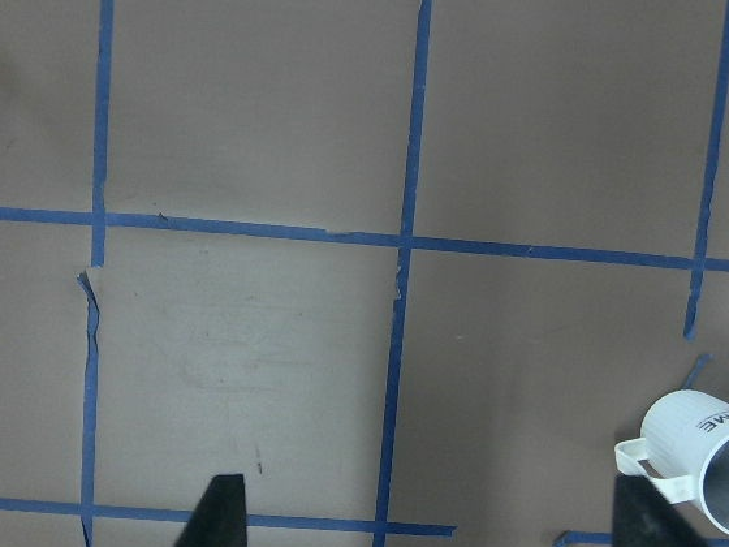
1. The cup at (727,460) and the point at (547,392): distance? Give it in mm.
148 mm
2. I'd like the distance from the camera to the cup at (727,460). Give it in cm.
47.2 cm
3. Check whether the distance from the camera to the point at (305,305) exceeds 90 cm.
no
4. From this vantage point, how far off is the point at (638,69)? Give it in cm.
47.4 cm
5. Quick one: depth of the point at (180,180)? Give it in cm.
47.8 cm
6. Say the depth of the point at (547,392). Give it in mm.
498 mm
